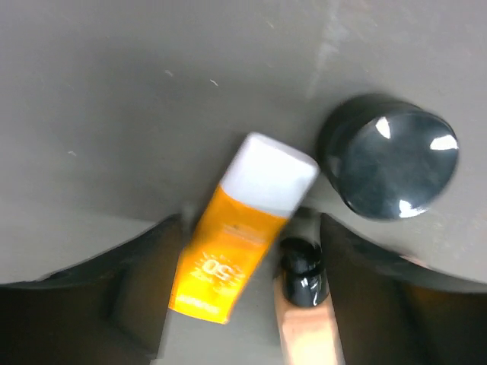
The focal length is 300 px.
Since the jar won't move, the tube must go to the right in the image to meet it.
Since the bottle won't move, the tube must go to the right in the image to meet it.
the on-screen vertical direction for getting the tube to the jar is up
Sliding the bottle over to the jar would move it in the image in this vertical direction: up.
